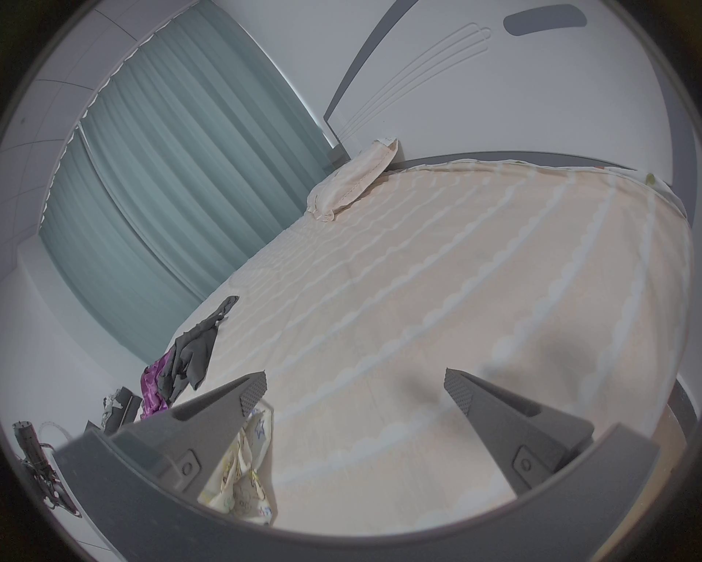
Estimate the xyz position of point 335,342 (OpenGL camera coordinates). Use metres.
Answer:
(-0.019, -0.080, -0.241)

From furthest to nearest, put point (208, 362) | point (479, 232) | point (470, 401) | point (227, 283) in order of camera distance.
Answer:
point (227, 283) → point (208, 362) → point (479, 232) → point (470, 401)

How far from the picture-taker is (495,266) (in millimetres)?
186

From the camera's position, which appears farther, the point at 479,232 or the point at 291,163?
the point at 291,163

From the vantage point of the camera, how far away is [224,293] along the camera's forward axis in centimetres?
89.6

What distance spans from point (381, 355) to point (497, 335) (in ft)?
0.376

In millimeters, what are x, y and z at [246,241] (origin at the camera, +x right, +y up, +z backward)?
(-870, 337, -1461)

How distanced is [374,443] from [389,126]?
2.747 feet

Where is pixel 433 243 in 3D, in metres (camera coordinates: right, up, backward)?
(0.128, 0.058, -0.276)

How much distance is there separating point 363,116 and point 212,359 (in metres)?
1.023

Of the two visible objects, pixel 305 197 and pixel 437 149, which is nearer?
pixel 437 149

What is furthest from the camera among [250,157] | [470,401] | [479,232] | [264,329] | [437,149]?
[250,157]

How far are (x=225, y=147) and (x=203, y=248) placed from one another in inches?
33.04

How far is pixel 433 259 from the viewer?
0.252 metres

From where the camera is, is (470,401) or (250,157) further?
(250,157)

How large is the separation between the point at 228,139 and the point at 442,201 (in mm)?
1597

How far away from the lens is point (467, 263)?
0.698 feet

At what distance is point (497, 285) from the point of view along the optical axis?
6.67 inches

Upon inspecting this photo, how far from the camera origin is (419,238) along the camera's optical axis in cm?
30.4

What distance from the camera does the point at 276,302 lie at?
42.9cm

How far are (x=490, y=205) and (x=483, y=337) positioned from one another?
239 millimetres

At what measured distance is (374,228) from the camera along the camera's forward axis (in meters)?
0.423

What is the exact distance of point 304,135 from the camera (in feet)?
4.116
